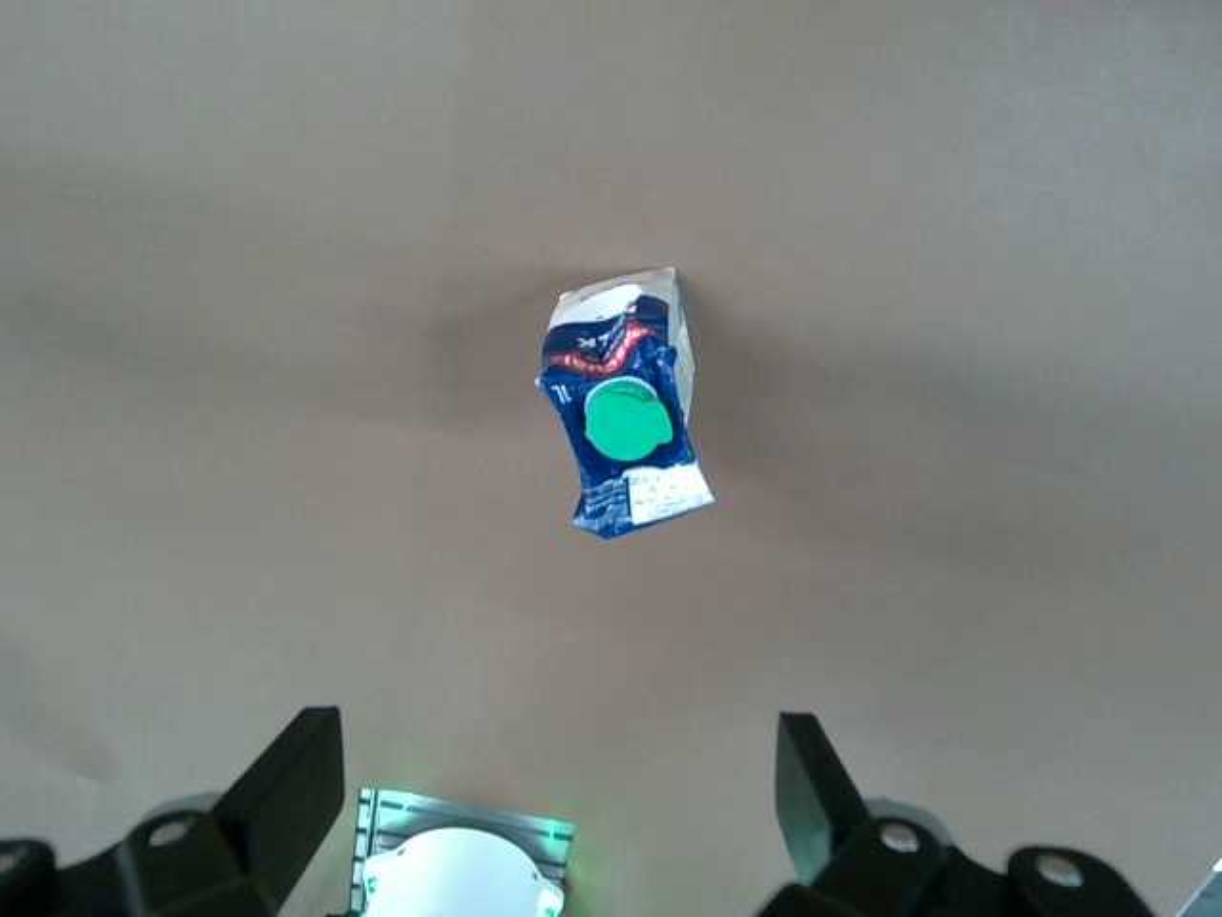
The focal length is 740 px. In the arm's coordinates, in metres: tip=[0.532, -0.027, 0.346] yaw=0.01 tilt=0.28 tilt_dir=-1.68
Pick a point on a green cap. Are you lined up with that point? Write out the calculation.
Green cap: at (625, 415)
Going straight down, the gripper lands at: (597, 462)
Error right in the image ~ 0.011 m
Error up in the image ~ 0.023 m
Image right, in the arm's axes = (cos(yaw), sin(yaw)) = (cos(0.01), sin(0.01)) = (1.000, 0.010)
Image up, in the arm's axes = (-sin(yaw), cos(yaw)) = (-0.010, 1.000)
Move = error right * image right + error up * image up = 0.011 * (1.000, 0.010) + 0.023 * (-0.010, 1.000) = (0.011, 0.023) m
New position = tip + move = (0.532, -0.027) + (0.011, 0.023) = (0.543, -0.004) m
Distance to move = sqrt(0.011**2 + 0.023**2) = 0.025 m
Lined up (within 0.02 m)? 0.025 >= 0.02, so no
